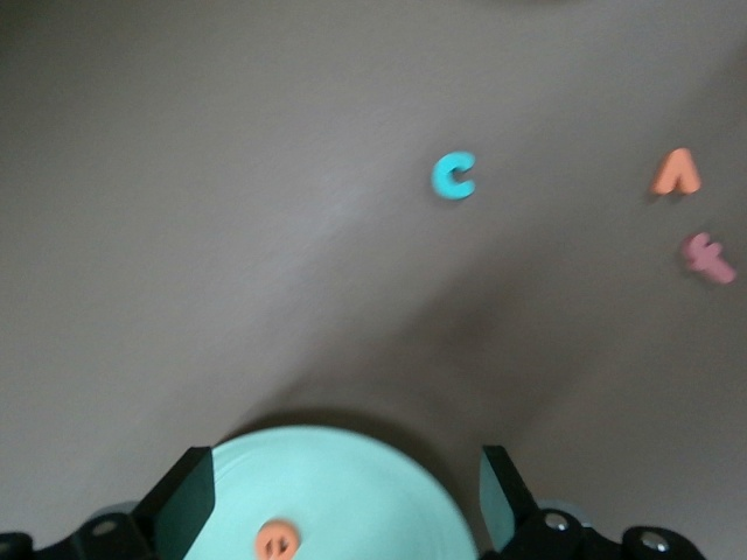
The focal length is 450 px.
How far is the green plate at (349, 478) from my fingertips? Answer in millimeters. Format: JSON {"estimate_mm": 111}
